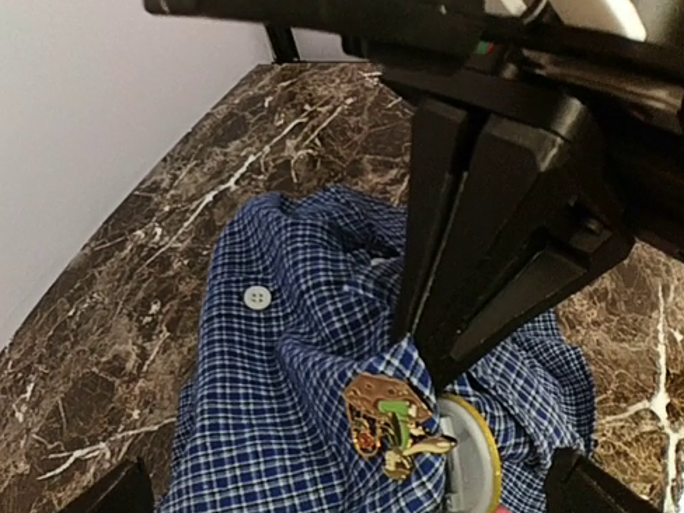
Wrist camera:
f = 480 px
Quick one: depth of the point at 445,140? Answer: 0.114 metres.
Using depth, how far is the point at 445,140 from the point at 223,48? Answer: 0.653 metres.
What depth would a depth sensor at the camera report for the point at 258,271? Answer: 0.230 metres.
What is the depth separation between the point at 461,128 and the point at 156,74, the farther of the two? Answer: 0.457 metres.
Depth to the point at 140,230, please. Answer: 0.509 metres.
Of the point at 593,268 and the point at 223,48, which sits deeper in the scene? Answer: The point at 223,48.
